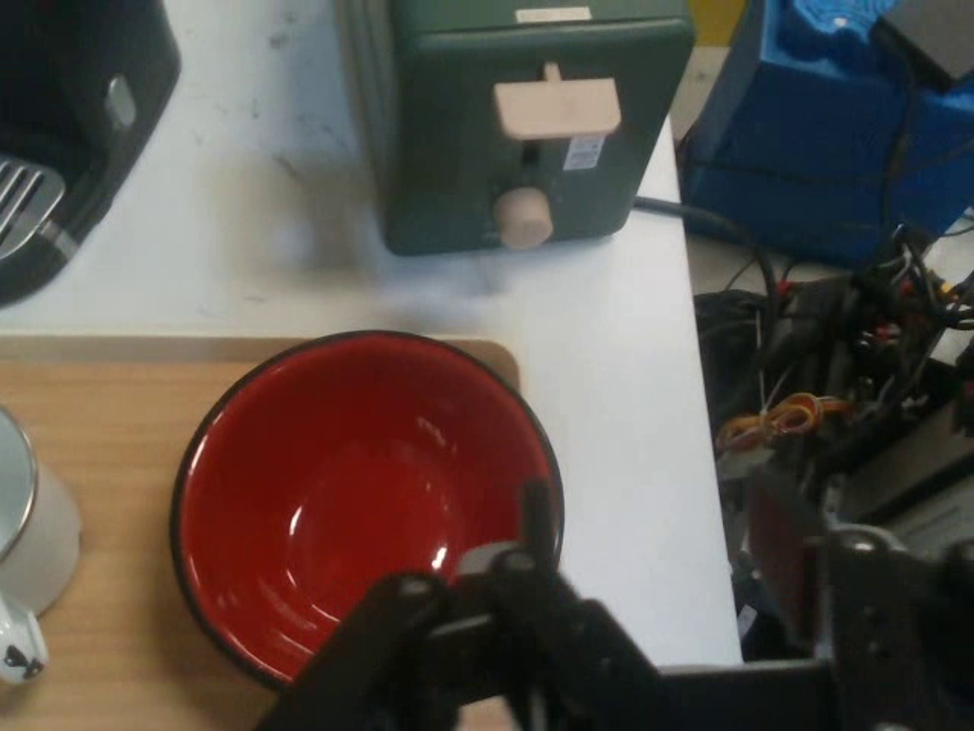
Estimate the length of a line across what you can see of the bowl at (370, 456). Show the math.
Actual size: about 15.3 cm
Edge pixels: (177, 569), (525, 404)
Apparent size = sqrt((525 - 177)^2 + (569 - 404)^2) = 385 px
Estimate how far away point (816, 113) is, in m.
0.98
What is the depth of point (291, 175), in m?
0.52
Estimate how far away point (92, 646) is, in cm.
39.1
